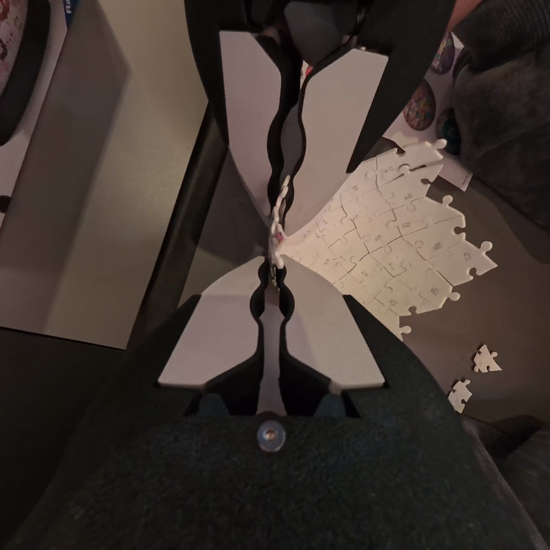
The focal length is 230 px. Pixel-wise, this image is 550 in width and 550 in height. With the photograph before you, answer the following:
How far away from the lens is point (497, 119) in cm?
18.2

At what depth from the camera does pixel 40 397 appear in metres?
0.152

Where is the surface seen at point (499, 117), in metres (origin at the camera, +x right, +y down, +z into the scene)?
(0.175, -0.123, 0.180)

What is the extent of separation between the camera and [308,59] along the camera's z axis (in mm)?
102

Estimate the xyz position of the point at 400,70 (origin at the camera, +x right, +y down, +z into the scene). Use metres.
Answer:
(0.043, -0.070, 0.079)

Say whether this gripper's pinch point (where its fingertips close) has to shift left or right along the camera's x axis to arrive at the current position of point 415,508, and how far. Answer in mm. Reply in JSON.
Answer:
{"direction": "right", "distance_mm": 26}

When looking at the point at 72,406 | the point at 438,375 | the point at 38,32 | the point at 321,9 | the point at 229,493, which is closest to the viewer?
the point at 229,493

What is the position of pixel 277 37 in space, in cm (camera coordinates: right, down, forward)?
(0.1, -9.9, 9.6)

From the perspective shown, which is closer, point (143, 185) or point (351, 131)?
point (351, 131)

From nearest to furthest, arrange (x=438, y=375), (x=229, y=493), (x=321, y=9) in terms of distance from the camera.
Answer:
(x=229, y=493), (x=321, y=9), (x=438, y=375)

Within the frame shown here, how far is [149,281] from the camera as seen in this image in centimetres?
16.6

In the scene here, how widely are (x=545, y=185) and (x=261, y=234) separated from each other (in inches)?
11.09

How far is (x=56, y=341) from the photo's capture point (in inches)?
6.01

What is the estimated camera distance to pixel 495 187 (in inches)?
9.63

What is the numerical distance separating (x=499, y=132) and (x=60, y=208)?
0.331 metres

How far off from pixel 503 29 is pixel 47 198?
1.011ft

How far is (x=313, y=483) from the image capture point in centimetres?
4.3

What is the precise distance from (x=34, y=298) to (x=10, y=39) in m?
0.137

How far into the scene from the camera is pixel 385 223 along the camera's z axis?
0.174 m

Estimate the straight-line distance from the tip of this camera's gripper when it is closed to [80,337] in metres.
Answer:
0.141

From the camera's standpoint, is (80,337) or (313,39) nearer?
(313,39)

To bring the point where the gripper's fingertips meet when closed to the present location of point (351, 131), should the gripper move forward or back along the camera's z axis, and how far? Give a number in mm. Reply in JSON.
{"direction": "back", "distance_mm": 48}

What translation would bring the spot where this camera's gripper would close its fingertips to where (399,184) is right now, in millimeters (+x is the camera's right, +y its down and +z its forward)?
(87, -53, 16)

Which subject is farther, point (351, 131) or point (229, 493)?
point (351, 131)

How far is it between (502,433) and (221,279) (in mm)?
364

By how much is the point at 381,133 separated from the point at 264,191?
0.060 metres

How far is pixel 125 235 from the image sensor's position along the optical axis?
0.525ft
